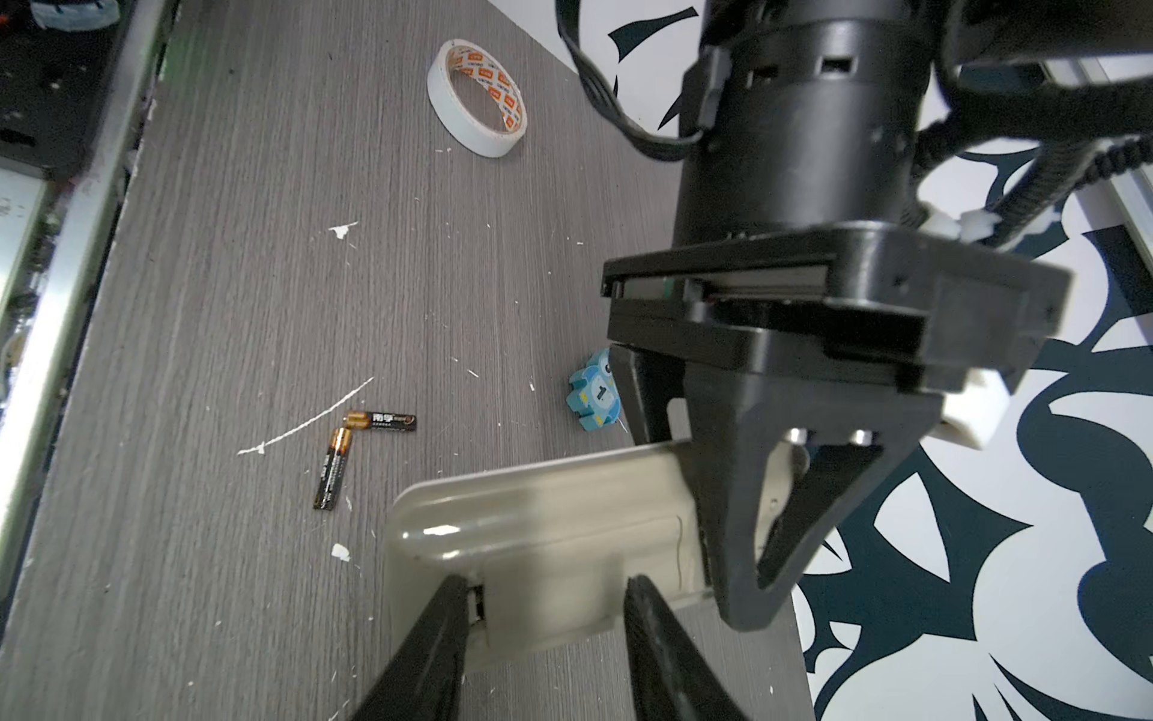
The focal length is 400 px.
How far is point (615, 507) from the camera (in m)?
0.108
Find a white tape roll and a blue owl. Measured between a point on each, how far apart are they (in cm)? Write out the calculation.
White tape roll: pixel (462, 56), depth ≈ 37.4 cm
Blue owl: pixel (594, 399), depth ≈ 37.0 cm
Difference across the image ≈ 32.2 cm
Depth difference = 37.4 − 37.0 = 0.4 cm
Distance = √(difference across the image² + depth difference²) = √(32.2² + 0.4²) = 32.2 cm
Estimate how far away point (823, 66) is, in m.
0.089
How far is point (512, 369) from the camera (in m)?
0.340
